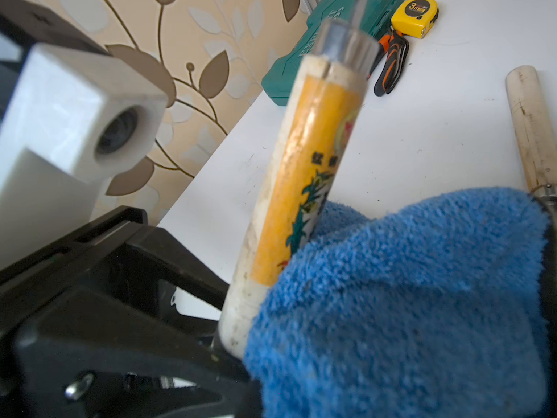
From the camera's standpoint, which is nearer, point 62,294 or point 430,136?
point 62,294

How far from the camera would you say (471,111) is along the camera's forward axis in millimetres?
249

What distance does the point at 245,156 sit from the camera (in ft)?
1.616

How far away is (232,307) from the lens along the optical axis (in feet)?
0.325

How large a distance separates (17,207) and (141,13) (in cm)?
56.8

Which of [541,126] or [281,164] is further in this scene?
[541,126]

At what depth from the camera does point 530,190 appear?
183mm

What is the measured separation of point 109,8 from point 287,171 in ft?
1.973

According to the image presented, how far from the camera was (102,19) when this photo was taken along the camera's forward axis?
0.468 m

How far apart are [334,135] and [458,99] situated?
0.291 meters

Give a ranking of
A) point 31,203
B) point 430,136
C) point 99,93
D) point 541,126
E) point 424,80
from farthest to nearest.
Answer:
point 424,80 > point 430,136 > point 541,126 > point 31,203 > point 99,93

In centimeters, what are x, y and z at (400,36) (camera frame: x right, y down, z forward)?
(19.1, -25.0, 35.8)

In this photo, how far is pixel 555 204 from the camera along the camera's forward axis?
0.166 metres

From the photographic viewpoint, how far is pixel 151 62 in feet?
1.722

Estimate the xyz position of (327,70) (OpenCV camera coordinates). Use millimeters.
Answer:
(14, -35, 64)

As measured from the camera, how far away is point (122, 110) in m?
0.076

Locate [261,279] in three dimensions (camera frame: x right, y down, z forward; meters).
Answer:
(-0.006, 0.023, 0.088)

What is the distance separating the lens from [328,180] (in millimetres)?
77

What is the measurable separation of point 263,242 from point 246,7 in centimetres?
66.9

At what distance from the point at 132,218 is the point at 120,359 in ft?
0.294

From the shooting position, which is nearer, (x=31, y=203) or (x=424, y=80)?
(x=31, y=203)

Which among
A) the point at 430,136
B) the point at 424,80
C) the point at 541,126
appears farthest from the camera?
the point at 424,80

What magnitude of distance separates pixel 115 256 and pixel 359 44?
12.9cm
